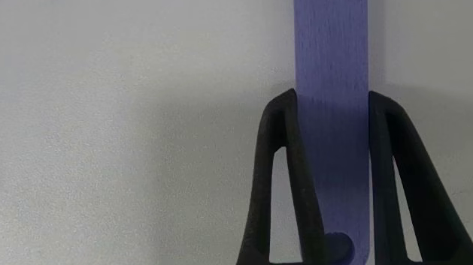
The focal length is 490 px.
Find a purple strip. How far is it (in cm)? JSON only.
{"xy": [327, 2], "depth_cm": 11.5}
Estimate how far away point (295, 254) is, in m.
0.130
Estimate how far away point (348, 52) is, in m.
0.115
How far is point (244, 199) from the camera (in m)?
0.130
